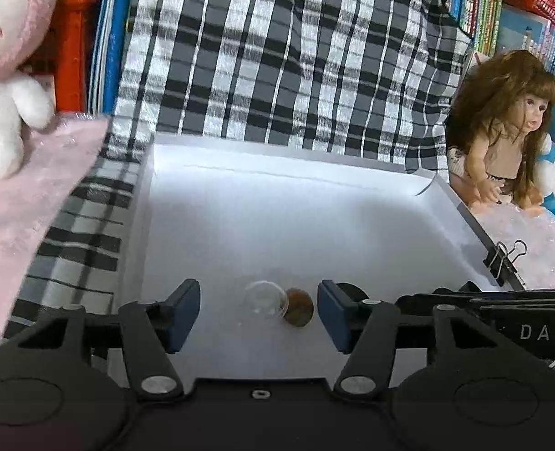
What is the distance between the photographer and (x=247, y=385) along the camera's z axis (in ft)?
0.205

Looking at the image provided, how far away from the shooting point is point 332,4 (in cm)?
30.2

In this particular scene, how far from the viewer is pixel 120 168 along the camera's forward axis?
0.267 m

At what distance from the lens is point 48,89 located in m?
0.284

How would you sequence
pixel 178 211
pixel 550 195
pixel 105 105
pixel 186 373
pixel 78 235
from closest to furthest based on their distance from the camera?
pixel 186 373
pixel 78 235
pixel 178 211
pixel 105 105
pixel 550 195

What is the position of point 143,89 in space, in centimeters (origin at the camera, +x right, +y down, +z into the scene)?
(-12.1, -12.2, 27.4)

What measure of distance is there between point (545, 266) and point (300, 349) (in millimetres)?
373

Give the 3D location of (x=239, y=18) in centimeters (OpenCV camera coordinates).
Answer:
(-3.4, -19.4, 27.6)

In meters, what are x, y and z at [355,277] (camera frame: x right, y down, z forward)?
(0.058, 0.039, 0.244)

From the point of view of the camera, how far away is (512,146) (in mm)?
397

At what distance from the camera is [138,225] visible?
20.5 cm

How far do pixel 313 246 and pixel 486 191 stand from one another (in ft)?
0.859

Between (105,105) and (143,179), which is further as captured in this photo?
(105,105)

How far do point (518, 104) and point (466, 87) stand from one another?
85 mm

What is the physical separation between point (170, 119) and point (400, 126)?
0.855 feet

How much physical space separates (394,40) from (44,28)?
357 mm

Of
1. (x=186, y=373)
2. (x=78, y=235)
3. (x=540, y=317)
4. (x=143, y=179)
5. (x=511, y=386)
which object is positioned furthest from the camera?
(x=143, y=179)

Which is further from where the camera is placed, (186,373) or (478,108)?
(478,108)

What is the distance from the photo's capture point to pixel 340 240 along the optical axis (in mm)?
272

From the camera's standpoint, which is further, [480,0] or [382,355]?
[480,0]

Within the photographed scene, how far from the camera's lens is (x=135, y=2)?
239 mm

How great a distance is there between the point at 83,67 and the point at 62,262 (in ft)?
0.744

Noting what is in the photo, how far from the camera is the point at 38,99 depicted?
0.786ft
